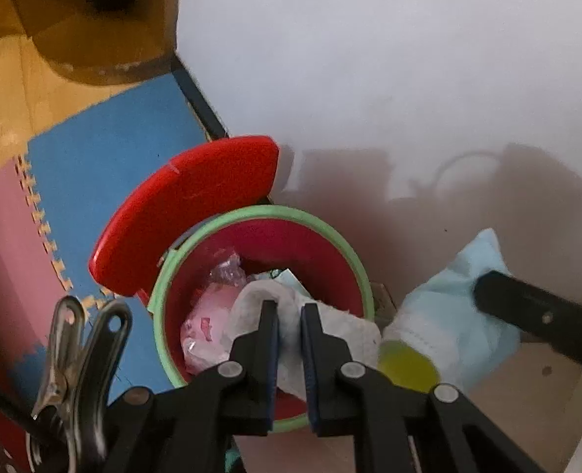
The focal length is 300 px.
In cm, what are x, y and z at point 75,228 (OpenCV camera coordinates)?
(-57.1, -1.9, 64.9)

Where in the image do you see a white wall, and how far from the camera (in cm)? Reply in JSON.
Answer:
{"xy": [397, 20], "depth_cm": 22.7}

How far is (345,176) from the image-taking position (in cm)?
44.4

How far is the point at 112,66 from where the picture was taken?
0.635 metres

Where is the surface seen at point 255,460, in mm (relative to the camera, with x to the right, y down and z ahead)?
(-51, 327, 346)

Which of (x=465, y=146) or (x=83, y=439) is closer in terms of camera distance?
(x=83, y=439)

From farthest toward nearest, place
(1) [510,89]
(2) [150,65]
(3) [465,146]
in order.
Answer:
(2) [150,65]
(3) [465,146]
(1) [510,89]

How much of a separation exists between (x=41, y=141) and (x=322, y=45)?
84.1 centimetres

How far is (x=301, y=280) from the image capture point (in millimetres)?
445

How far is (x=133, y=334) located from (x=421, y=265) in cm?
68.8

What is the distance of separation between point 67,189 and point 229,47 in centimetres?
57.1

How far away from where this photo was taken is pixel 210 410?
0.062 meters

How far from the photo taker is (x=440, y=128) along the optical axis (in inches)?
10.51

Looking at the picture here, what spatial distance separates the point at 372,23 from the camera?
250 millimetres

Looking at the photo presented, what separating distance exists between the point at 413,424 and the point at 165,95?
0.952m

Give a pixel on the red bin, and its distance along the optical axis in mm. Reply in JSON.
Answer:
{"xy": [323, 252], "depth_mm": 373}

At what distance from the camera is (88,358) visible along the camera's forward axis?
0.061m

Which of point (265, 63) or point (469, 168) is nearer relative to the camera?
point (469, 168)

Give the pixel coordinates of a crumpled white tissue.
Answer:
[293,316]

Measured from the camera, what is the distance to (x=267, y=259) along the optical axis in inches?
17.38
